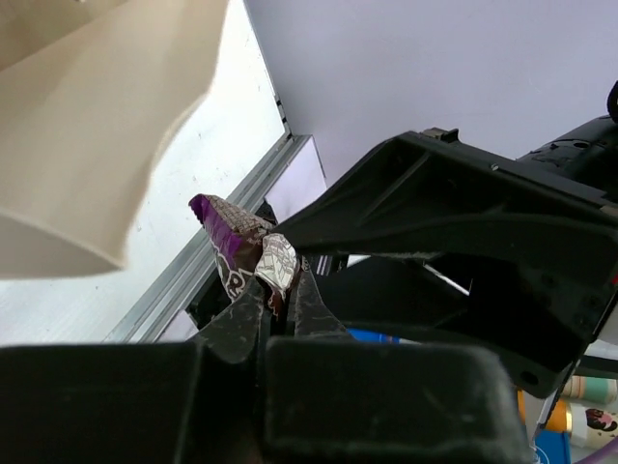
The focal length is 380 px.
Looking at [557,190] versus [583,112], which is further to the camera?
[583,112]

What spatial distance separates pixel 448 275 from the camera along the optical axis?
19.1 cm

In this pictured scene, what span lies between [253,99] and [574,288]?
46.8cm

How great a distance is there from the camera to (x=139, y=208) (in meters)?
0.361

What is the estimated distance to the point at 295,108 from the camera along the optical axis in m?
0.638

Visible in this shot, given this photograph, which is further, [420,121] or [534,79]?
[420,121]

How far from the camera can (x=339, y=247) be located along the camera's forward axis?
0.147 m

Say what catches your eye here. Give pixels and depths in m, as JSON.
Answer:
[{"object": "dark brown-and-white packet", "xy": [253, 253], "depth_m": 0.138}]

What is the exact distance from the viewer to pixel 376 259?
20.4 centimetres

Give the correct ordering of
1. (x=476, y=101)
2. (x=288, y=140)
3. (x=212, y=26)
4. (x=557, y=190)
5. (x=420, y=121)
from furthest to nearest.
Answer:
(x=288, y=140) > (x=420, y=121) > (x=476, y=101) > (x=212, y=26) > (x=557, y=190)

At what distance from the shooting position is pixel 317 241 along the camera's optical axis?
0.147 m

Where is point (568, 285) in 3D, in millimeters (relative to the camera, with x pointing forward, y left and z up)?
(140, -99, -19)

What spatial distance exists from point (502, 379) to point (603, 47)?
57.0cm

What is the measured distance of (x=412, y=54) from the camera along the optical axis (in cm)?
52.3

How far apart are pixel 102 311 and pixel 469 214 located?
0.311 m

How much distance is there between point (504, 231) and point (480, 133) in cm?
49.5

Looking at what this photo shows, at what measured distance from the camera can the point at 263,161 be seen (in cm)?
55.1

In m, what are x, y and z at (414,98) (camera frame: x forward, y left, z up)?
(0.561, -0.168, 0.204)
